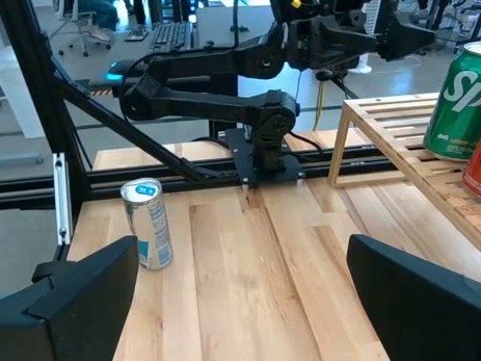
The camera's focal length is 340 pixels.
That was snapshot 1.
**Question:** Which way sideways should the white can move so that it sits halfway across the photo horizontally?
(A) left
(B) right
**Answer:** (B)

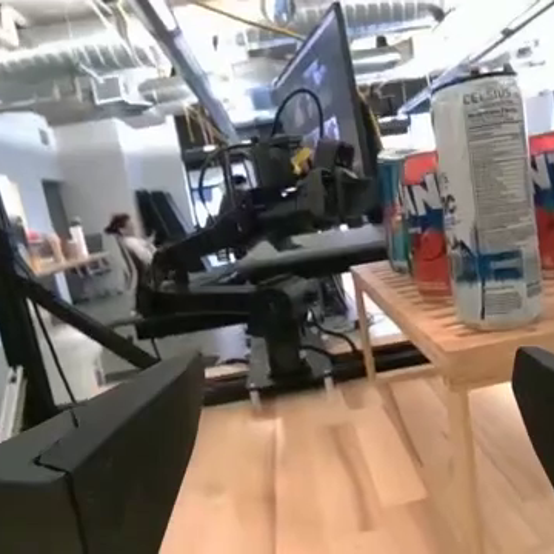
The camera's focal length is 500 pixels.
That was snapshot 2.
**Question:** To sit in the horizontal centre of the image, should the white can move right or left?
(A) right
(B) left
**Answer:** (B)

